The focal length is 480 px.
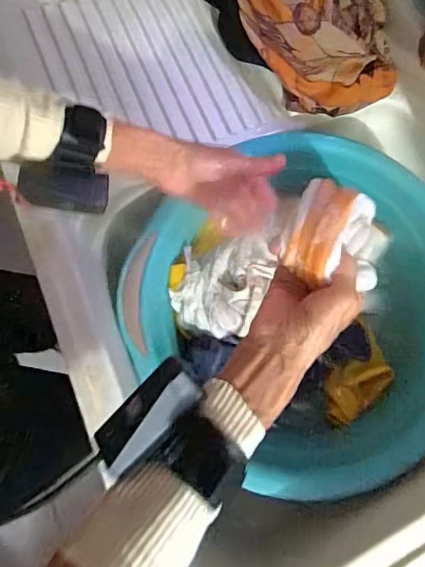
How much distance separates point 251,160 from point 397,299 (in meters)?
0.30

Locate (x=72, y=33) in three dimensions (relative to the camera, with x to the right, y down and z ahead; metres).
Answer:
(-0.179, -0.324, 0.572)

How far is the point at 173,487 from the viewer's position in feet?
1.12

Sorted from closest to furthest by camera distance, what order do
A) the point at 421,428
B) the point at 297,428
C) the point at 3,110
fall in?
the point at 3,110
the point at 421,428
the point at 297,428

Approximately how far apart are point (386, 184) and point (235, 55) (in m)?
0.27

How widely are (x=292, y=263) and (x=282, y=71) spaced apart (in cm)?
29.8

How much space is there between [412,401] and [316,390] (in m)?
0.11

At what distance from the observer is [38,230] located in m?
0.51

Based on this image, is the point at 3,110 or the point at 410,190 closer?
the point at 3,110

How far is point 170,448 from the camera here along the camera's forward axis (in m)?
0.35

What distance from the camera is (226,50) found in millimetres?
595

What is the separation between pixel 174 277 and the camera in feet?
1.97

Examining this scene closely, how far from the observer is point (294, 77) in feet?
1.77

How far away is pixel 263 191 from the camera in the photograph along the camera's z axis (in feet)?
1.68

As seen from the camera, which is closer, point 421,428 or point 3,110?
point 3,110

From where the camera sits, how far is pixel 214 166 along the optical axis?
45.1 cm

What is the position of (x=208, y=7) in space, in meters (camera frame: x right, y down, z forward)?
(-0.008, -0.392, 0.602)

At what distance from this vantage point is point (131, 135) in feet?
1.42

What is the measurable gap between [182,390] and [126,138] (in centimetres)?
23.1

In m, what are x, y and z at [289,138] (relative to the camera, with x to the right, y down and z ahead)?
(0.099, -0.189, 0.574)

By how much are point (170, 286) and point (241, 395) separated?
0.845 ft

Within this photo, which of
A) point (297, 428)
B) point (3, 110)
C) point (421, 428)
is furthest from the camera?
point (297, 428)
